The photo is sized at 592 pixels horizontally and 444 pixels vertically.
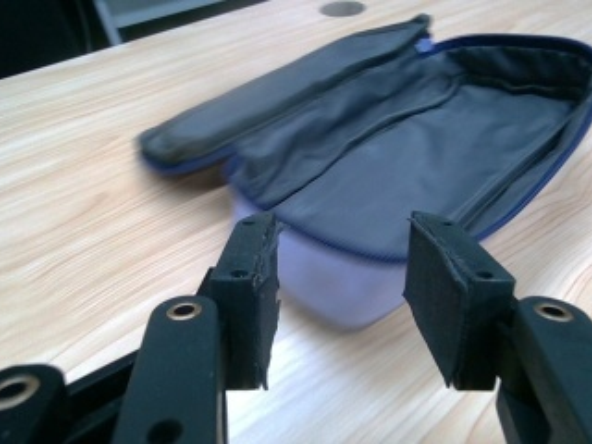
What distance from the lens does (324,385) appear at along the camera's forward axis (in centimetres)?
15.9

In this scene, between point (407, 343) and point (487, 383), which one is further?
point (407, 343)

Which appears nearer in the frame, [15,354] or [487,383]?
[487,383]

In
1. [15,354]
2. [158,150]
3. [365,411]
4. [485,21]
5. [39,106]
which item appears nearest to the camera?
[365,411]

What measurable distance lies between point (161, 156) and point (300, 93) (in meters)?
0.09

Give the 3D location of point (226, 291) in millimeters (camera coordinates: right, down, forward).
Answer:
(-13, 13, 75)

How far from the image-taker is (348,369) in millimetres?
163

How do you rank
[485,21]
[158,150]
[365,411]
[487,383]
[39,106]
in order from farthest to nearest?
1. [485,21]
2. [39,106]
3. [158,150]
4. [365,411]
5. [487,383]

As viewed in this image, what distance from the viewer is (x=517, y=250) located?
196 mm

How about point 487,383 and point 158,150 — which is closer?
point 487,383

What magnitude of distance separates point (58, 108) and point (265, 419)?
1.013ft

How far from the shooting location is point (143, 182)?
0.26m

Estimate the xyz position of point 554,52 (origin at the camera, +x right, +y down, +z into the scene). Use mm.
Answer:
(157, -103, 239)

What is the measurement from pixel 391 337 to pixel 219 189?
134mm

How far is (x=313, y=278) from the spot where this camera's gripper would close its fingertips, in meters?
0.07

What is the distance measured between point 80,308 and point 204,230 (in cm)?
7.1

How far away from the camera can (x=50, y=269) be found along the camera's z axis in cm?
21.2

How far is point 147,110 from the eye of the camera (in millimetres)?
318

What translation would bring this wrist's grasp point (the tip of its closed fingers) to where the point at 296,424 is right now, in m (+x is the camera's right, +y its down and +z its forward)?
(-0.012, 0.069, 0.037)

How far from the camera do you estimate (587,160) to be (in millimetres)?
234

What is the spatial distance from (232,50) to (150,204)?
0.696ft

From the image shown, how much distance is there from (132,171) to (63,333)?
0.12 m

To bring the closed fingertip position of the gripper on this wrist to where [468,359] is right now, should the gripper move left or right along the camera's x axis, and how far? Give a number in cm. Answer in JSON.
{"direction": "right", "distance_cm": 2.0}

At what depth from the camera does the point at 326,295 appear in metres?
0.18

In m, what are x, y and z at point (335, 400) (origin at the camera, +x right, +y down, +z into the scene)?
(0.015, 0.069, 0.154)

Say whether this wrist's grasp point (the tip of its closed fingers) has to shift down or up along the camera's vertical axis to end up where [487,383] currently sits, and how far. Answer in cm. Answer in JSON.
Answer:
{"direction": "down", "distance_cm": 2.4}

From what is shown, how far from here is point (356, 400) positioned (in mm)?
154
